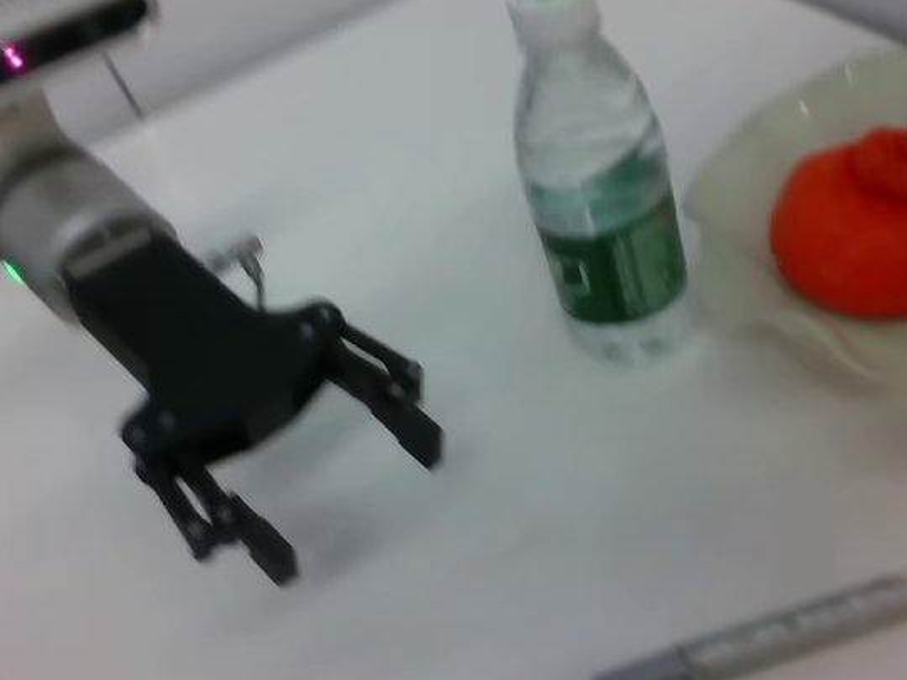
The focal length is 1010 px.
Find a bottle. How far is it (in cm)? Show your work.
Position in the image: (600, 195)
Opposite edges: (521, 182), (666, 146)
Size in pixels = √((666 − 521)² + (182 − 146)²) = 149 px
Actual size ≈ 5.9 cm
Depth = focal length × actual size ÷ size in pixels = 1010 × 5.9 ÷ 149 = 40.0 cm
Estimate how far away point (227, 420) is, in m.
0.345
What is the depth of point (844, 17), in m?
0.628
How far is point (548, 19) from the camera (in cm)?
35.8
